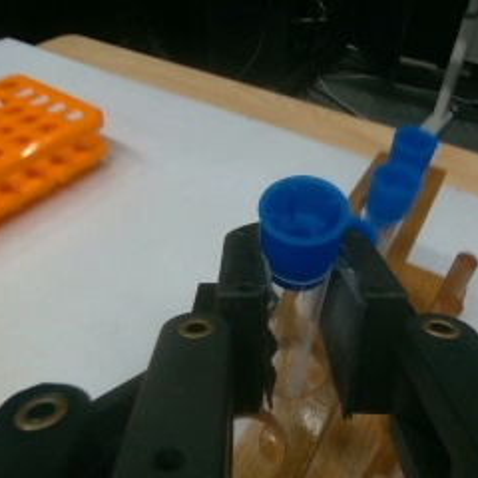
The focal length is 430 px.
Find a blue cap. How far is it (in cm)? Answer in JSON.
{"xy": [305, 214], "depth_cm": 7.2}
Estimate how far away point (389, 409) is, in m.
0.078
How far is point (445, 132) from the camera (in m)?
1.614
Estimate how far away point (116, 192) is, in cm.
34.1
